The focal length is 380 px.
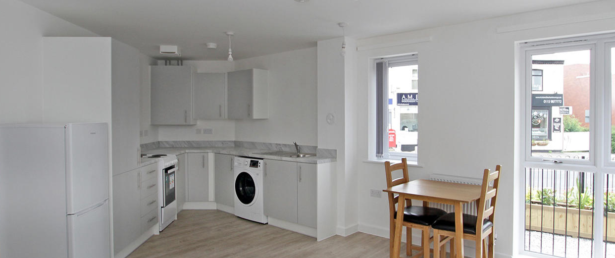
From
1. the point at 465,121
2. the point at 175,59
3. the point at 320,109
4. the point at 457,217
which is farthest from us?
the point at 175,59

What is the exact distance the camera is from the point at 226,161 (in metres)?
5.54

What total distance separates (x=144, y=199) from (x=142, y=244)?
18.9 inches

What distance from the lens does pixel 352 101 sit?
15.2ft

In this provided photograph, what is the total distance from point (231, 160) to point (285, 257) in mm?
1982

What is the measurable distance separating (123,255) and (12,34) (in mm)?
2212

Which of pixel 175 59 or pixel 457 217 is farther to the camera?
pixel 175 59

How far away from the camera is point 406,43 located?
13.6 ft

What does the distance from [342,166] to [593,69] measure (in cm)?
265

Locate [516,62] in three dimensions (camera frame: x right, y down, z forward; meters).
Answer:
(1.94, -0.62, 3.46)

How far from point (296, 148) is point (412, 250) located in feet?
6.18

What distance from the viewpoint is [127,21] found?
12.2 ft

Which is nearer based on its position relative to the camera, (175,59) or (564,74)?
(564,74)

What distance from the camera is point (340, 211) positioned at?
4606 mm

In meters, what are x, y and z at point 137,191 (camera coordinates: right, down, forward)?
(-1.82, 0.67, 4.13)

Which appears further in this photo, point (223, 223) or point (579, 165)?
point (223, 223)

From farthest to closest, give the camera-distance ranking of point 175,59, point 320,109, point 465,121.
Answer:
point 175,59 → point 320,109 → point 465,121

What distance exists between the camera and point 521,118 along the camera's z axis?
11.6ft

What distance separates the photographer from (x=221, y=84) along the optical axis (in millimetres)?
5939

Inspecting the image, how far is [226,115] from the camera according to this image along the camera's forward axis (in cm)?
598

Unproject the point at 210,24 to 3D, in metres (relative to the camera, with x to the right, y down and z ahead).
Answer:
(-0.98, -1.05, 3.81)

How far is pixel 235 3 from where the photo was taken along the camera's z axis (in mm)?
3104

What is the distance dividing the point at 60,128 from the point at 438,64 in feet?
11.2
